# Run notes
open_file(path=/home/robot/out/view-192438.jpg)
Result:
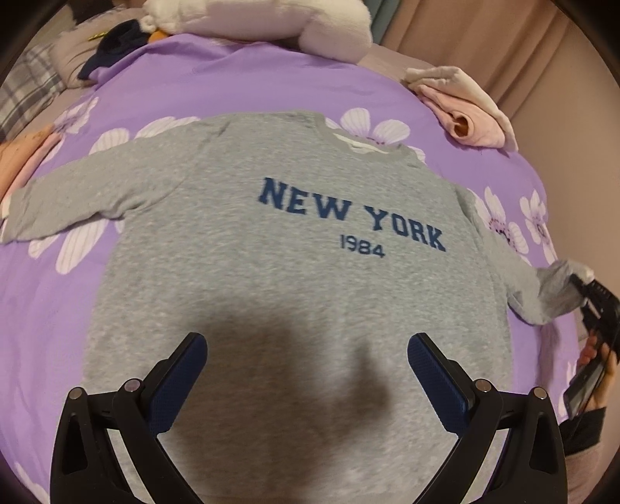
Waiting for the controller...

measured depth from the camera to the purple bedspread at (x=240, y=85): 12.4in.
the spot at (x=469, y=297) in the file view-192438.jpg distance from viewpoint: 8.9in.
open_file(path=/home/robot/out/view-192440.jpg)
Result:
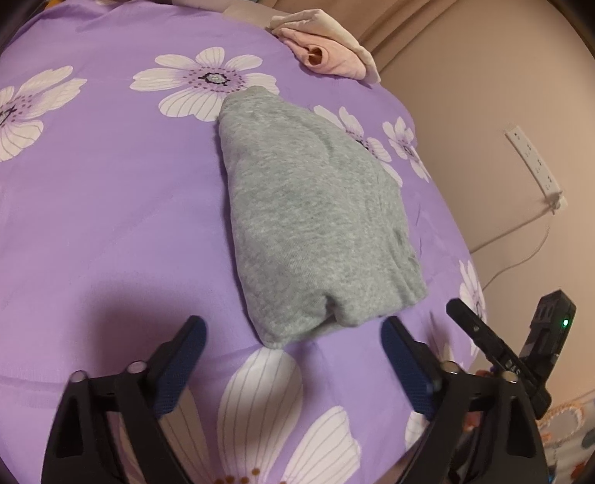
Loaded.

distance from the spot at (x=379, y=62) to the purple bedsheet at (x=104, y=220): 65.3in.
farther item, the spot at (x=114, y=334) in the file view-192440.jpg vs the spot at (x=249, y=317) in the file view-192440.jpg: The spot at (x=249, y=317) in the file view-192440.jpg.
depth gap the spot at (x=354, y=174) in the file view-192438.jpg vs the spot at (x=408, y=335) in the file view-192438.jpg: 3.5in.
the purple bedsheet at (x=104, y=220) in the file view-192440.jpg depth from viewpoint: 4.7in.
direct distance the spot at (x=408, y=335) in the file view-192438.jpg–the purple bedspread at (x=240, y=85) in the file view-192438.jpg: 17.5in.
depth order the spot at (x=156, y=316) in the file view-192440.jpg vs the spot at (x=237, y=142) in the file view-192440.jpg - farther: The spot at (x=237, y=142) in the file view-192440.jpg.
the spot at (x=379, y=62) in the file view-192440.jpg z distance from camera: 44.6in.
